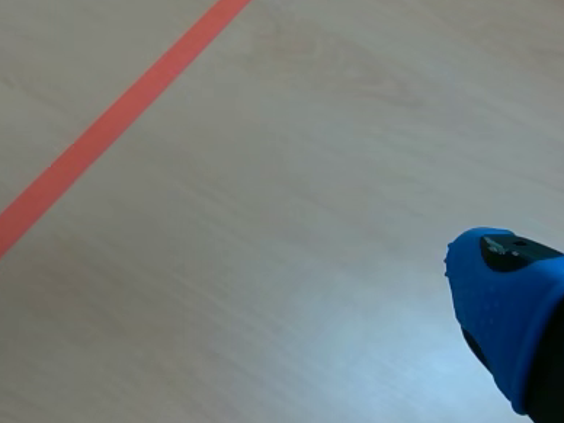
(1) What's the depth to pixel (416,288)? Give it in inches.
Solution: 12.8
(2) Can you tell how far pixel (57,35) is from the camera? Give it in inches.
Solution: 15.9
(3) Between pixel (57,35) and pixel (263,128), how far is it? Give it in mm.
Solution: 166
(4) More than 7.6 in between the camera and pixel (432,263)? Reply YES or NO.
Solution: YES.
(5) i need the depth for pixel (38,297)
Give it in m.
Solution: 0.300
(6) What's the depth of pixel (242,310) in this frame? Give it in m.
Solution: 0.307
